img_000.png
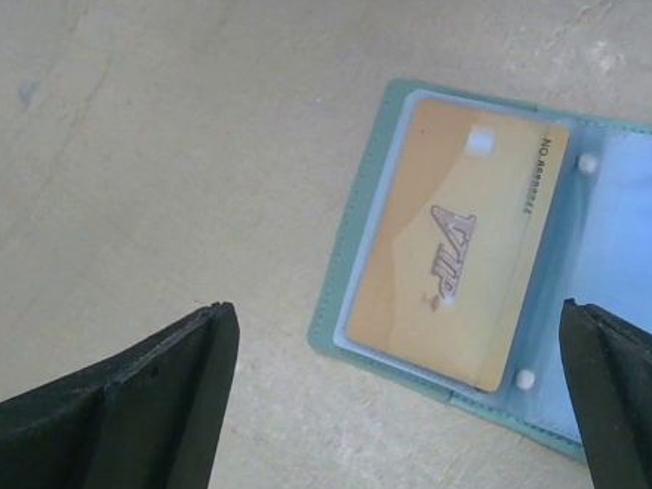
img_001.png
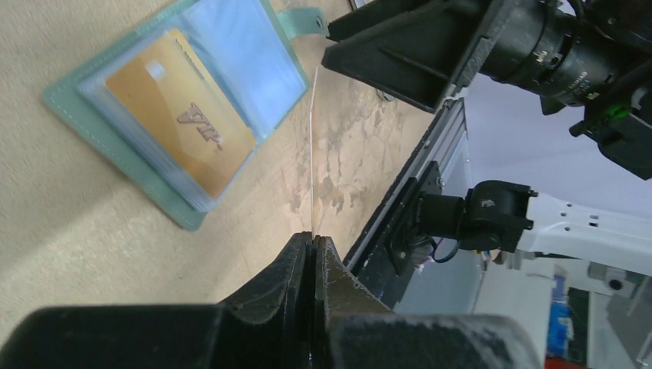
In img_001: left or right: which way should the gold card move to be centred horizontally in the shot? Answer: Right.
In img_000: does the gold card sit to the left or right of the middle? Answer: Right.
